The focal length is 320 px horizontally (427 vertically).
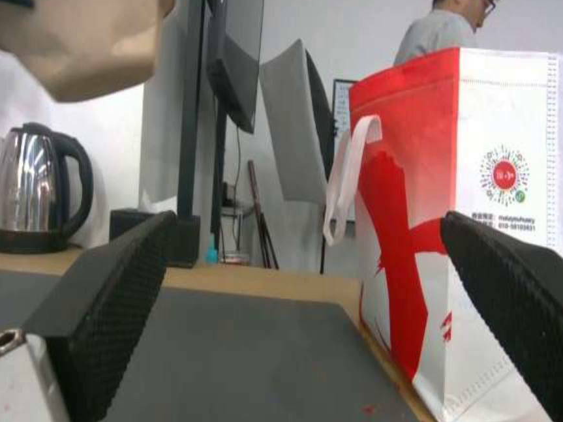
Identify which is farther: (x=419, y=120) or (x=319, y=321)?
(x=319, y=321)

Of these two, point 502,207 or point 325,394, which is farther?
point 325,394

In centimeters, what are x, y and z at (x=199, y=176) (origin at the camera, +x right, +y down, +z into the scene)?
(-33.8, -10.6, 132.2)

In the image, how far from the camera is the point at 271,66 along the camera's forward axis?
1916 millimetres

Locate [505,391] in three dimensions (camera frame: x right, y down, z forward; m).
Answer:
(0.221, 0.133, 0.303)

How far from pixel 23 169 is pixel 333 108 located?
7.742 feet

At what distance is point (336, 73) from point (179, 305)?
278.9cm

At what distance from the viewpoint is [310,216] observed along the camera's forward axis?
3208 mm

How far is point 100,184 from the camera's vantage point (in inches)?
35.18

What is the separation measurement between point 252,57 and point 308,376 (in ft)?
3.601

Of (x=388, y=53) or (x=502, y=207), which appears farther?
(x=388, y=53)

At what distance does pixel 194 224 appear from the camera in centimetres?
81.8

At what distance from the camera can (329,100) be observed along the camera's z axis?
9.906 feet

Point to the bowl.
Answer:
[76, 34]

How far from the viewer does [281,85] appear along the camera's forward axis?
1.906m

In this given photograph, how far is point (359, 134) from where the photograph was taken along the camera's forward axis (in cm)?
37.9

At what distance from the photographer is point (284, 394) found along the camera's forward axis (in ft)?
1.093

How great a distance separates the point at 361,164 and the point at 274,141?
6.103 feet
